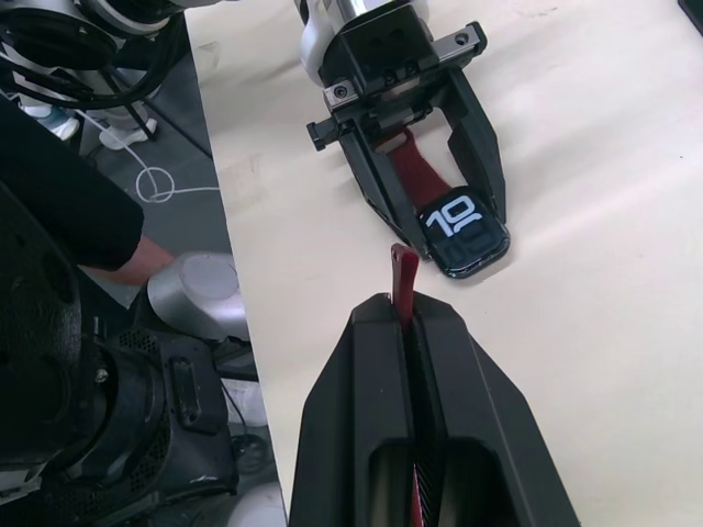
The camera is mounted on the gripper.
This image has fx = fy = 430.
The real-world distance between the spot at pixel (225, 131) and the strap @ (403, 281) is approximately 261 mm.
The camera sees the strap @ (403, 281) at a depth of 77 mm.
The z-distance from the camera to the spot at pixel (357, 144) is 193 mm.
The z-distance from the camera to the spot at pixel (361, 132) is 193 mm.
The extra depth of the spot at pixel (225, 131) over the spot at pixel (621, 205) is 118 mm.
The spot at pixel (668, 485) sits 136 mm from the camera.
